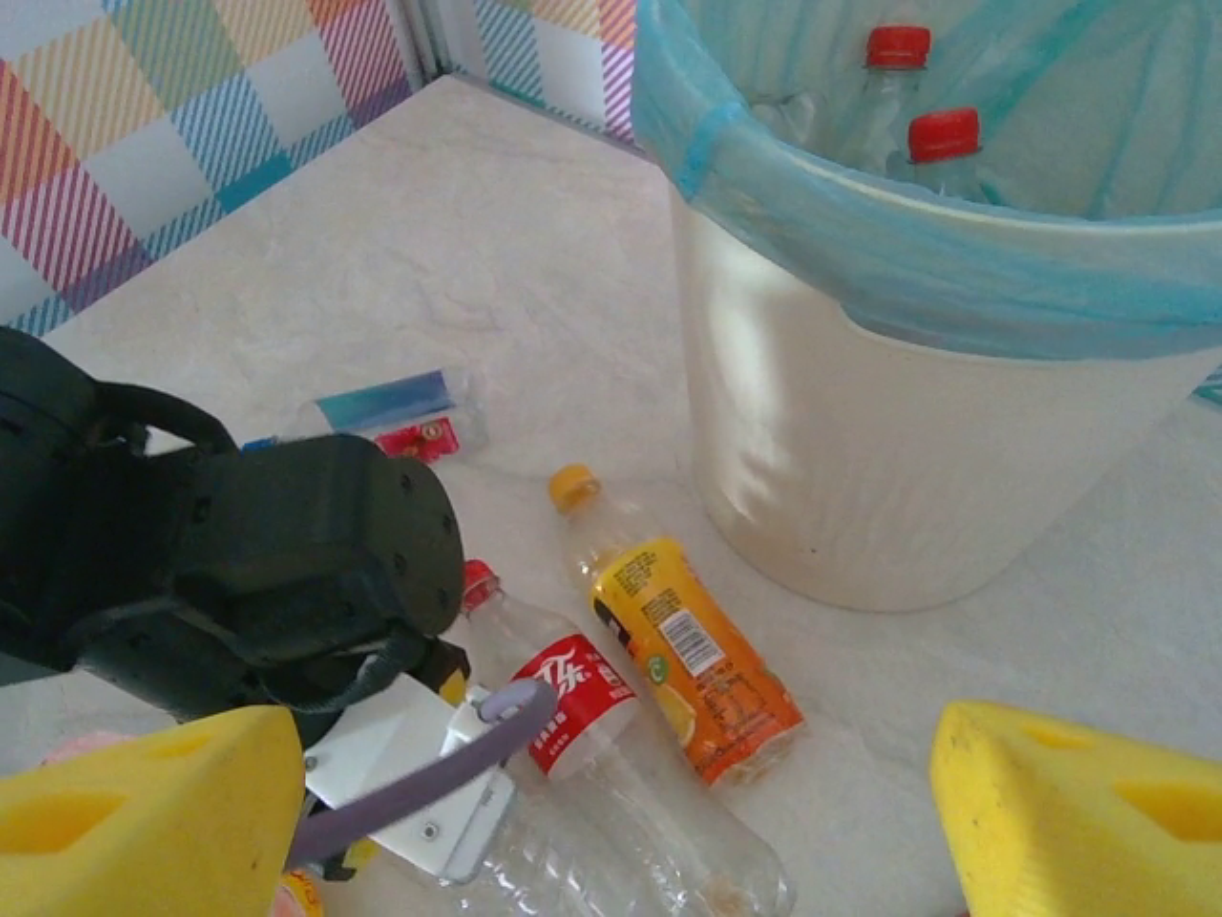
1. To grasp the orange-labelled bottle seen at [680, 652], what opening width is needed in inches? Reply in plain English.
Approximately 2.1 in.
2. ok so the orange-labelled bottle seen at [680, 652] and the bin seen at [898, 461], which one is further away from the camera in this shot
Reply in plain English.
Probably the orange-labelled bottle.
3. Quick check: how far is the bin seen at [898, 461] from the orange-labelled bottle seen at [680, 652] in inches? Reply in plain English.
Looks like 5.9 in.
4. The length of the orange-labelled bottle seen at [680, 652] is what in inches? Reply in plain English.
8.0 in, roughly.
